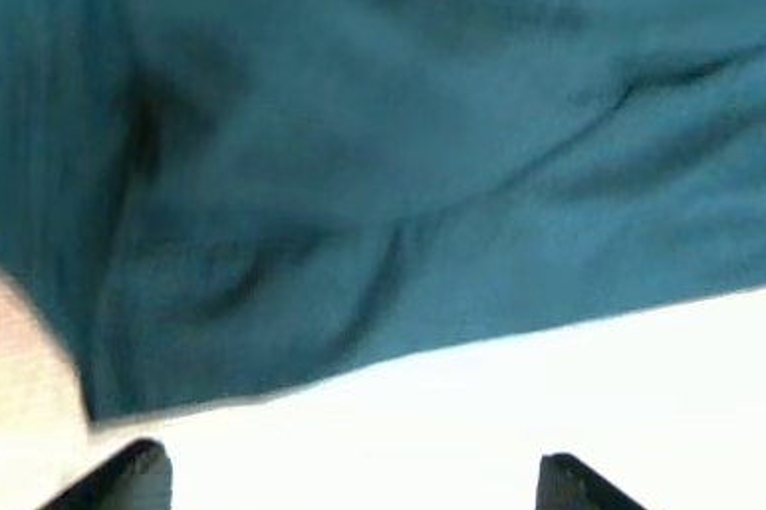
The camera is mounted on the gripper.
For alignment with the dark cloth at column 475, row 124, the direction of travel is right.
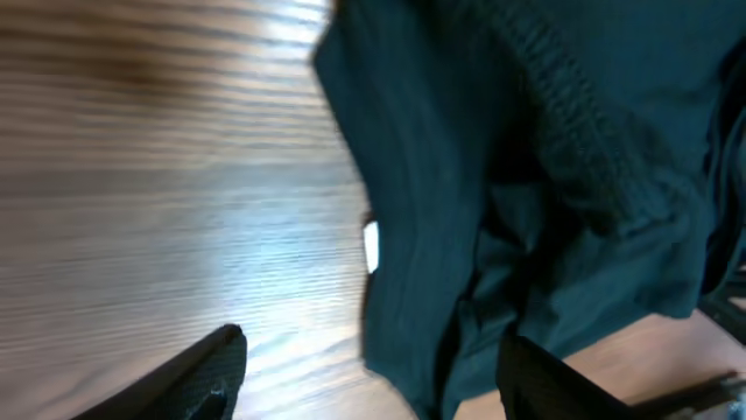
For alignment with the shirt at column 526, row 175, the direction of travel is right.
